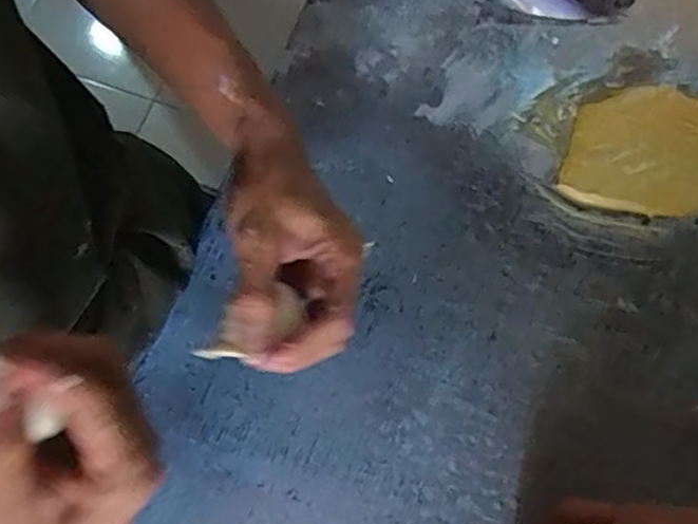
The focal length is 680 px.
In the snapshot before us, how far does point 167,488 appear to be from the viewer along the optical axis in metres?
0.48

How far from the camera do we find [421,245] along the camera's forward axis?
0.52m

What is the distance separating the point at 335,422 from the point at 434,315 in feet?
0.35

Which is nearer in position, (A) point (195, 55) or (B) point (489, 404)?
(A) point (195, 55)

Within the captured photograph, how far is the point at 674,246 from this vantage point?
1.663 feet

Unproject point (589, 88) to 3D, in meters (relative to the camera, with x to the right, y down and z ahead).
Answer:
(0.200, -0.144, 0.553)

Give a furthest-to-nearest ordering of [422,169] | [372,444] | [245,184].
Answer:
[422,169] → [372,444] → [245,184]

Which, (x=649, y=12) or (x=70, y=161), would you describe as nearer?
(x=70, y=161)

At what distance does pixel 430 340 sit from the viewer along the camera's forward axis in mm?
500

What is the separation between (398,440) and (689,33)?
416 millimetres

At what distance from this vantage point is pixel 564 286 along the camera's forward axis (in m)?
0.51

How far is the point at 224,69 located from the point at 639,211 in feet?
1.07

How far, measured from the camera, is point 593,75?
0.56m

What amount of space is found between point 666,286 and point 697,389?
0.08 metres

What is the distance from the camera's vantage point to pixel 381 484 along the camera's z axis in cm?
47.5

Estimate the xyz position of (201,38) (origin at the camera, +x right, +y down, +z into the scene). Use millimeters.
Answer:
(-86, -131, 399)

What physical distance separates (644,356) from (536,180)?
154mm

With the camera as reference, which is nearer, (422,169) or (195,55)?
(195,55)

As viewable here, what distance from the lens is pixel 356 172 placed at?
0.54 metres

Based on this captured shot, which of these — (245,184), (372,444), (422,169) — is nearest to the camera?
(245,184)

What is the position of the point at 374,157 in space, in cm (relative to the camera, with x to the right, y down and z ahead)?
(2.1, -8.3, 54.3)

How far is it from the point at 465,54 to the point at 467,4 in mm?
56

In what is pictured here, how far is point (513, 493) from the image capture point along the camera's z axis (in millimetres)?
469
